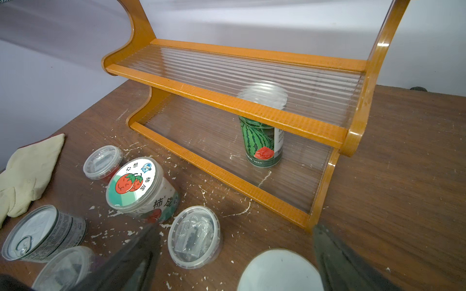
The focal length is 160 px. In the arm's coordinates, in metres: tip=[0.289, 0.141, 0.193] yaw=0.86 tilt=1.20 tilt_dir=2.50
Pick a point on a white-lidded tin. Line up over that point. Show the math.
White-lidded tin: pixel (279, 272)
Going straight down, the gripper lands at: (248, 259)
Error right in the image: about 0.028 m
Error up in the image: about -0.009 m
Image right, in the arm's axes = (cos(yaw), sin(yaw)) = (cos(0.86), sin(0.86)) = (0.652, 0.758)
Image up, in the arm's axes = (-sin(yaw), cos(yaw)) = (-0.758, 0.652)
Move = error right * image right + error up * image up = 0.028 * (0.652, 0.758) + (-0.009) * (-0.758, 0.652) = (0.025, 0.015) m
Goal = tip + move = (0.289, 0.141) + (0.025, 0.015) = (0.314, 0.156) m
Length of the move = sqrt(0.025^2 + 0.015^2) = 0.029 m
Lined up before the move (within 0.02 m)? 0.029 >= 0.02, so no
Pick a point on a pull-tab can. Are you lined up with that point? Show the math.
Pull-tab can: pixel (43, 234)
Going straight down, the gripper lands at: (248, 259)
Error right in the image: about -0.318 m
Error up in the image: about 0.038 m
Image right, in the arm's axes = (cos(yaw), sin(yaw)) = (cos(0.86), sin(0.86)) = (0.652, 0.758)
Image up, in the arm's axes = (-sin(yaw), cos(yaw)) = (-0.758, 0.652)
Move = error right * image right + error up * image up = -0.318 * (0.652, 0.758) + 0.038 * (-0.758, 0.652) = (-0.236, -0.216) m
Goal = tip + move = (0.289, 0.141) + (-0.236, -0.216) = (0.053, -0.075) m
Length of the move = sqrt((-0.236)^2 + (-0.216)^2) = 0.320 m
Lined up (within 0.02 m)? 0.320 >= 0.02, so no
